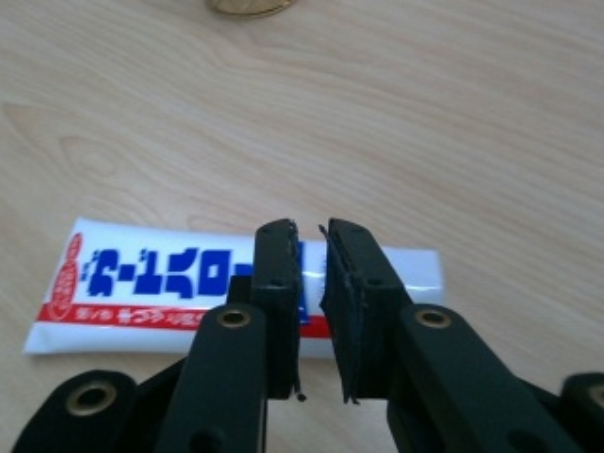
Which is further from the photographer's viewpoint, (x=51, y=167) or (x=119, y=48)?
(x=119, y=48)

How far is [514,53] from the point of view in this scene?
23.1cm

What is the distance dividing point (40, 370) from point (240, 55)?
195 mm

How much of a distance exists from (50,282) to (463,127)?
20.7cm

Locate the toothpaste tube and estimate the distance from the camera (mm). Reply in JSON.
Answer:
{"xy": [159, 284], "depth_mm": 147}

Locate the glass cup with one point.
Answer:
(251, 6)

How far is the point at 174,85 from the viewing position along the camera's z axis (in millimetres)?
234

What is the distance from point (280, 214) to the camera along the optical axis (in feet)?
0.608

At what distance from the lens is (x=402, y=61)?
0.234 m

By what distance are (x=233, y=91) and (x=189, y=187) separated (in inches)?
2.68

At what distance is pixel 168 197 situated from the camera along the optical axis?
0.193 meters

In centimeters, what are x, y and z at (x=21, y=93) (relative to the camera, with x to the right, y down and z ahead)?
(-17.4, -8.3, 24.1)

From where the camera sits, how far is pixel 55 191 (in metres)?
0.199

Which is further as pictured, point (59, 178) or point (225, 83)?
point (225, 83)

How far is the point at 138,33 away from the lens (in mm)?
265

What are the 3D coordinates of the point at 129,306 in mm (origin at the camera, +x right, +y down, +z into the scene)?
(-63, 29, 145)

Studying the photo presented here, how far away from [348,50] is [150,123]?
0.399 ft

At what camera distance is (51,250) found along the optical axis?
0.595ft

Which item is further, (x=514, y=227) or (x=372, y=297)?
(x=514, y=227)
